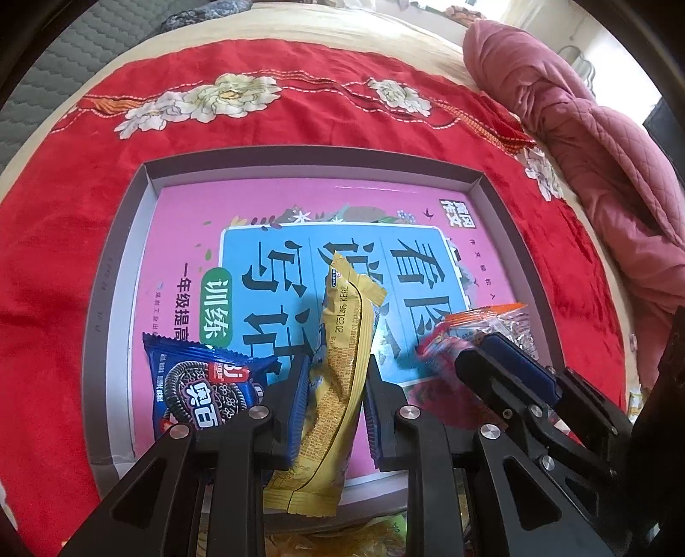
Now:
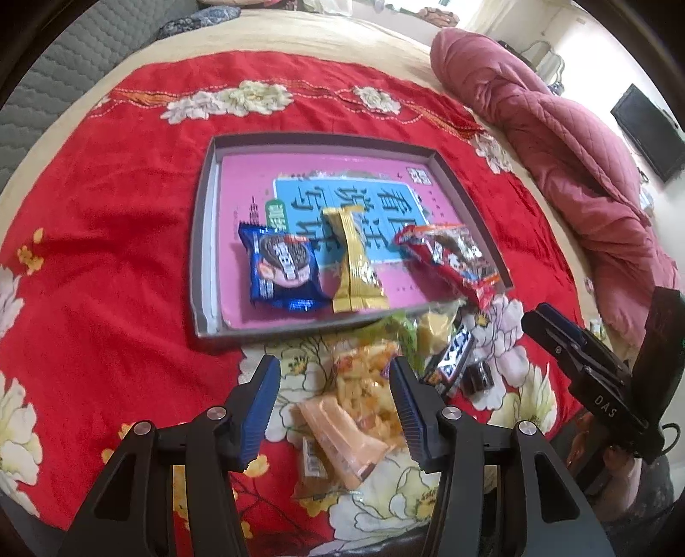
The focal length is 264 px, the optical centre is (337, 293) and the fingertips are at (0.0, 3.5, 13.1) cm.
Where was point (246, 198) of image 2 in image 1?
[177, 267]
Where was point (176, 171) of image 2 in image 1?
[101, 218]
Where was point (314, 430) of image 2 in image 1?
out of view
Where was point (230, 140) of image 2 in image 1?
[174, 165]
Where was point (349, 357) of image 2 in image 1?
out of view
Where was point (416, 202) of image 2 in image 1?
[452, 262]
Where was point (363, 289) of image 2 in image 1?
[318, 477]
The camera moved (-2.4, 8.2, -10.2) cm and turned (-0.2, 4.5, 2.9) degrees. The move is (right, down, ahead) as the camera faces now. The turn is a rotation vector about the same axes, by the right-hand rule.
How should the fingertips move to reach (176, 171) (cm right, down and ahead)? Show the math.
Match in image 1: (101, 218)
Lens distortion: too large to triangulate
Estimated depth ≈ 22.4 cm
Right of the camera ≈ -17.3 cm
Down from the camera ≈ -13.1 cm
Offset = (right, down, depth) − fingertips = (-17.3, -13.1, 22.4) − (0.0, 3.5, 13.1) = (-17.3, -16.6, 9.3) cm
Is that point where the fingertips would close? no
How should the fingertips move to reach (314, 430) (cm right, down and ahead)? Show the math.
Match in image 1: out of view, so can't triangulate
Estimated depth ≈ 15.0 cm
Right of the camera ≈ -1.5 cm
Down from the camera ≈ 8.6 cm
Offset = (right, down, depth) − fingertips = (-1.5, 8.6, 15.0) − (0.0, 3.5, 13.1) = (-1.5, 5.1, 1.9) cm
Is that point where the fingertips would close? no
